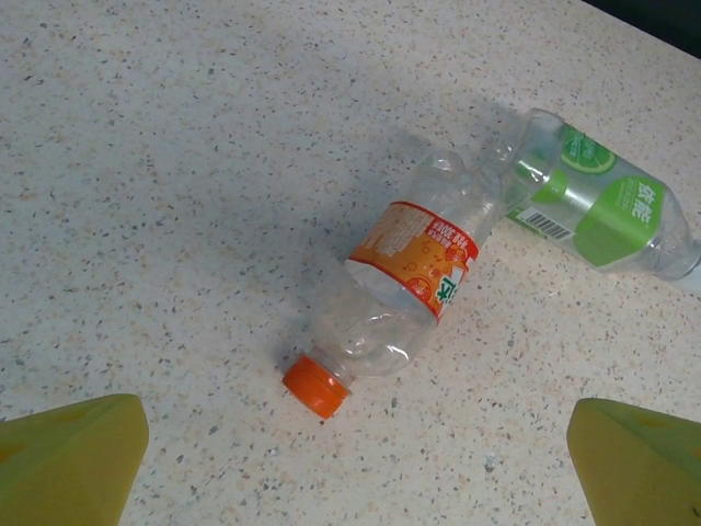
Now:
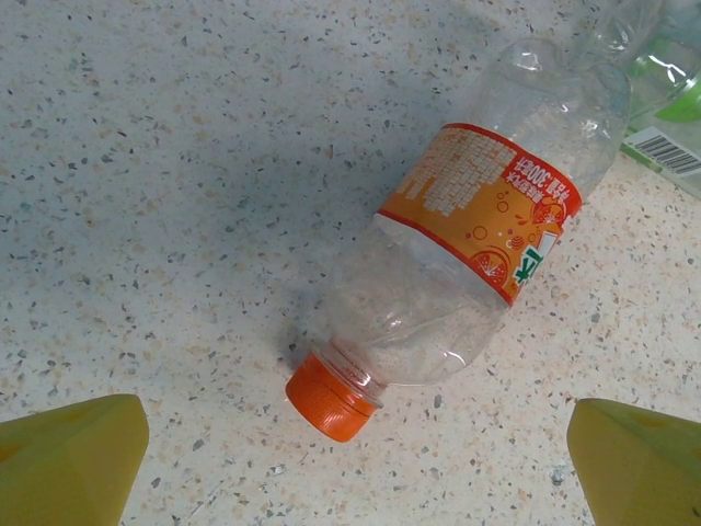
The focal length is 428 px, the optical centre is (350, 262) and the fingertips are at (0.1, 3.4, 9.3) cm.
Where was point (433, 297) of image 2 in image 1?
[384, 310]
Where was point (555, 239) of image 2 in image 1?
[463, 273]
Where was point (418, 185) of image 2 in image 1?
[373, 239]
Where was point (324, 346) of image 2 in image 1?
[311, 349]
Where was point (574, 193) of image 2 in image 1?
[471, 242]
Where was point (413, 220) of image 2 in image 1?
[370, 260]
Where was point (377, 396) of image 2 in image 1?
[349, 385]
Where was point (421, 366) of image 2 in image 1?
[379, 364]
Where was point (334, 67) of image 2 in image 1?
[317, 167]
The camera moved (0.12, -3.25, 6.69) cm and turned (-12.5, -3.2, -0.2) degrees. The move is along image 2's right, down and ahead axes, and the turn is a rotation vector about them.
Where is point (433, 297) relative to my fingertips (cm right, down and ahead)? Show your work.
Same point in image 1: (384, 310)
Lens distortion: small
Corrected for the turn = (384, 310) rotated by (12.5, 3.2, 0.2) degrees = (408, 216)
Disparity in y = 216 - 297 = -81 px
Pixels from centre = 216 - 262 = -46 px
Depth = (focal length * move down - pixels from centre * move ahead) / disparity = (428 * (-3.25) - (-46) * 6.69) / (-81) = (-1391 - (-307.74)) / (-81) = -1083.26 / (-81) = 13.4 cm
Right of the camera = (x - centre x) * depth / focal length = (433 - 350) * 13.4 / 428 = 2.6 cm
Down from the camera = (y - centre y) * depth / focal length = (297 - 262) * 13.4 / 428 = 1.1 cm
Offset = (right, down, depth) - fingertips = (2.6, 1.1, 13.4) - (0.1, 3.4, 9.3) = (2.5, -2.3, 4.1) cm
If I closed now, would that point be between the fingertips? no
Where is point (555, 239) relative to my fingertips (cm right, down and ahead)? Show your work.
Same point in image 1: (463, 273)
Lens distortion: small
Corrected for the turn = (463, 273) rotated by (12.5, 3.2, 0.2) degrees = (492, 178)
Disparity in x = 492 - 555 = -63 px
Pixels from centre = 492 - 350 = 142 px
Depth = (focal length * move right - pixels from centre * move ahead) / disparity = (428 * 0.12 - 142 * 6.69) / (-63) = (51.36 - 949.98) / (-63) = -898.62 / (-63) = 14.3 cm
Right of the camera = (x - centre x) * depth / focal length = (555 - 350) * 14.3 / 428 = 6.8 cm
Down from the camera = (y - centre y) * depth / focal length = (239 - 262) * 14.3 / 428 = -0.8 cm
Offset = (right, down, depth) - fingertips = (6.8, -0.8, 14.3) - (0.1, 3.4, 9.3) = (6.7, -4.2, 5.0) cm
If I closed now, would that point be between the fingertips? no
